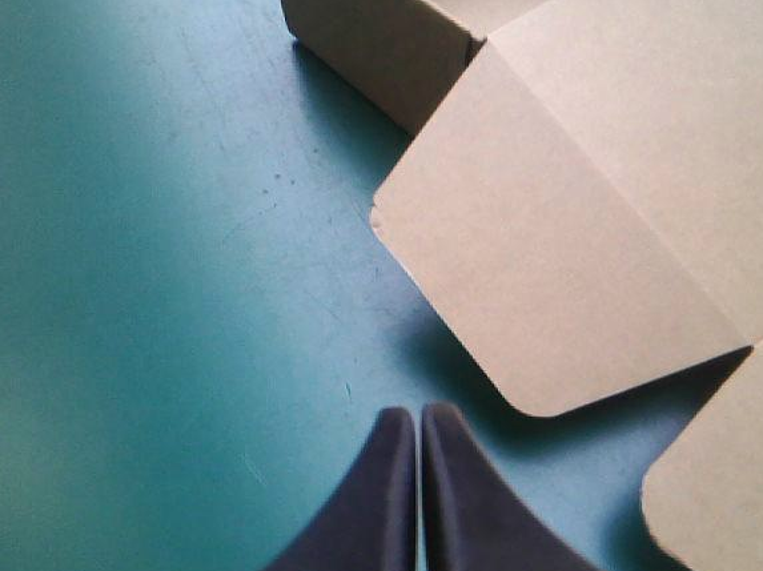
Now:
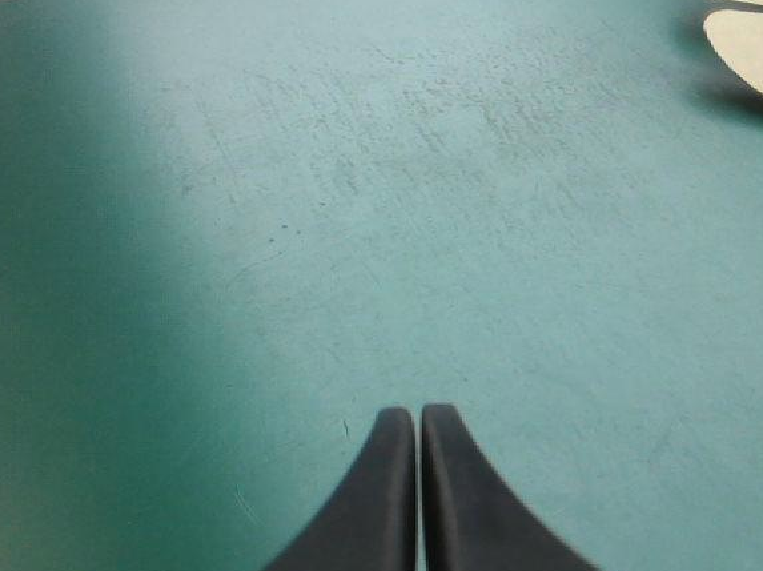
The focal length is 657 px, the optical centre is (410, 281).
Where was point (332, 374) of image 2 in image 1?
[332, 334]
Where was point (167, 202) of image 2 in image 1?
[154, 150]
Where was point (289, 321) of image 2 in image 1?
[287, 279]
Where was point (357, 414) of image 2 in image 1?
[358, 375]
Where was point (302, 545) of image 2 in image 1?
on the gripper
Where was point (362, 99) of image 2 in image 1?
hidden
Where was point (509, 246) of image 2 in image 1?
hidden
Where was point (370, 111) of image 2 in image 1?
hidden
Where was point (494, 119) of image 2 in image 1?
hidden
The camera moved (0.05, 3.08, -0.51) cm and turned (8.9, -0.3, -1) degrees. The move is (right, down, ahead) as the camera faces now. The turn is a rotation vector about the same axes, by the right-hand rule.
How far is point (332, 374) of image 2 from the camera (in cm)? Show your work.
In image 1: (332, 334)
Lens distortion: small
Corrected for the turn = (332, 334) rotated by (-8.9, 0.3, 1) degrees = (332, 437)
Parallax in y = 437 - 374 = 63 px
Pixels from centre = 437 - 281 = 156 px
Depth = (focal length * move down - pixels from centre * move ahead) / parallax = (657 * 3.08 - 156 * (-0.51)) / 63 = (2023.56 - (-79.56)) / 63 = 2103.12 / 63 = 33.4 cm
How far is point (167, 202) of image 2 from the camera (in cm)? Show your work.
In image 1: (154, 150)
Lens distortion: small
Corrected for the turn = (154, 150) rotated by (-8.9, 0.3, 1) degrees = (164, 250)
Parallax in y = 250 - 202 = 48 px
Pixels from centre = 250 - 281 = -31 px
Depth = (focal length * move down - pixels from centre * move ahead) / parallax = (657 * 3.08 - (-31) * (-0.51)) / 48 = (2023.56 - 15.81) / 48 = 2007.75 / 48 = 41.8 cm
